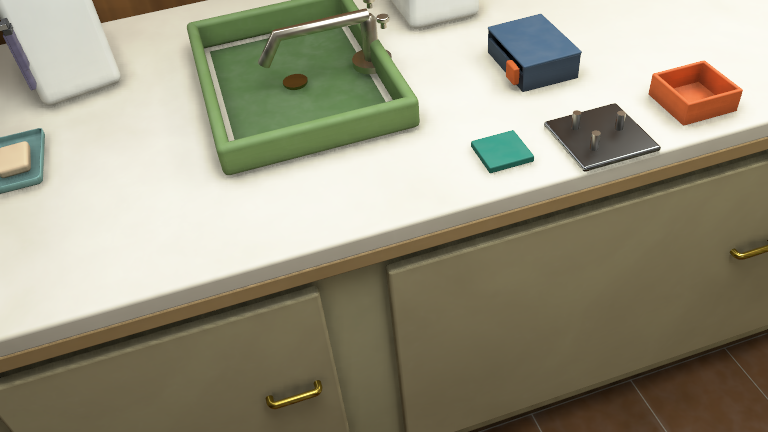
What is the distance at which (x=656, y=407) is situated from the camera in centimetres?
190.1

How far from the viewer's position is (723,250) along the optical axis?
1.607 m

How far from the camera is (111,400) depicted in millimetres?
1294

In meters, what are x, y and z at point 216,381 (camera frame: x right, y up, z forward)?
(-0.318, -0.314, 1.351)

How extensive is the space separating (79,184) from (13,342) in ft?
1.203

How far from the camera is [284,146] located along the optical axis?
53.26 inches

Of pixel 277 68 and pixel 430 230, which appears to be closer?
pixel 430 230

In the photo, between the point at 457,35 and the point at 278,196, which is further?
the point at 457,35

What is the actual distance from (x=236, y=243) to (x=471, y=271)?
0.453 m

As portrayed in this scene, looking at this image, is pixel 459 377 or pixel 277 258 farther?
pixel 459 377

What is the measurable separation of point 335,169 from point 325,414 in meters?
0.549

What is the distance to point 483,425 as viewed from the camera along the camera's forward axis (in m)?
1.832

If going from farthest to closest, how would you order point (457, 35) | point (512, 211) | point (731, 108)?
point (457, 35) > point (731, 108) > point (512, 211)

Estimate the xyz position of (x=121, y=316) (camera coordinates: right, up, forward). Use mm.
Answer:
(-428, -164, 1162)

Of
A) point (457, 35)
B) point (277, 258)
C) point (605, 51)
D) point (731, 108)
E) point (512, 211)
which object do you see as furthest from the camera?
point (457, 35)

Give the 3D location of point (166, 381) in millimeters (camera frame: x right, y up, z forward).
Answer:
(-399, -304, 1307)

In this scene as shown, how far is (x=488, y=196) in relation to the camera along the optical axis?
1.264m

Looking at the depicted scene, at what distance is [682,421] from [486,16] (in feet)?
3.814

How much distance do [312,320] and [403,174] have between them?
1.051ft

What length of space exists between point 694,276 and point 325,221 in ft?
3.003

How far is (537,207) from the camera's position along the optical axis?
51.34 inches

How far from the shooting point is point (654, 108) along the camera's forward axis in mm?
1413

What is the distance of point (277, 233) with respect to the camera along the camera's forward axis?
4.061 feet
